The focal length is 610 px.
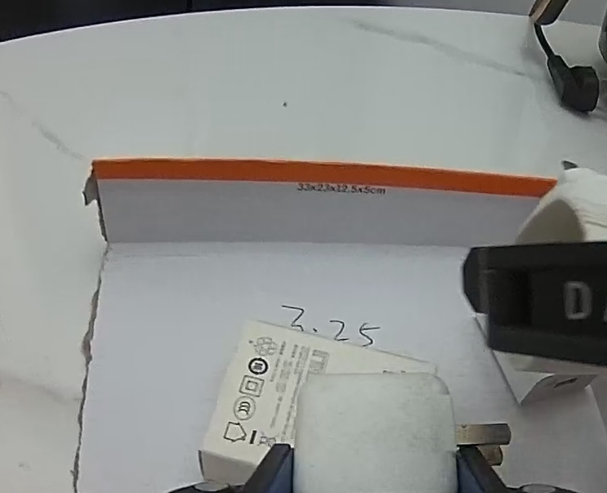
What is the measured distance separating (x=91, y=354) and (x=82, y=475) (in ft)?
0.175

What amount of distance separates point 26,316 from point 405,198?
0.178 m

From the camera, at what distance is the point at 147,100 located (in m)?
0.367

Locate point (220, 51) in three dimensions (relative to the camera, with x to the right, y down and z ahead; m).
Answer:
(-0.061, -0.138, 0.414)

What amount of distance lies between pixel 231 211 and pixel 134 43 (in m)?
0.214

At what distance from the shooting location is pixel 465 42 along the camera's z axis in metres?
0.467

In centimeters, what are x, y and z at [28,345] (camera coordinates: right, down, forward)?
(-11.9, 3.9, 24.1)

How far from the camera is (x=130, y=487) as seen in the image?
20.2cm

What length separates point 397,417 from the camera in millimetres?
141

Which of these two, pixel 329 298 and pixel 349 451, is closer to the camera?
pixel 349 451

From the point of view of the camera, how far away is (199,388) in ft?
0.763

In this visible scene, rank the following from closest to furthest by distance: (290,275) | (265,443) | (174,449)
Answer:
1. (265,443)
2. (174,449)
3. (290,275)

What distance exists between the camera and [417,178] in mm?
268

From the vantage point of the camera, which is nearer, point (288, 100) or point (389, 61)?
point (288, 100)

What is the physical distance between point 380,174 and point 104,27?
0.935ft

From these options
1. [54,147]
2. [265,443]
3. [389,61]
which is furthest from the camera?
[389,61]

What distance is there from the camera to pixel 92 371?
0.234 m

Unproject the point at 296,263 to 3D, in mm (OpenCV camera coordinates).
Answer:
(-3, 8, 280)

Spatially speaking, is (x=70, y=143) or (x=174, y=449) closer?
(x=174, y=449)

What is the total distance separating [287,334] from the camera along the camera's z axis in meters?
0.221

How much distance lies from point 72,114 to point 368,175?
19.9 centimetres

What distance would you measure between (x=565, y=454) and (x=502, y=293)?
164 millimetres

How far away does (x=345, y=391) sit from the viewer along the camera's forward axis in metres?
0.148
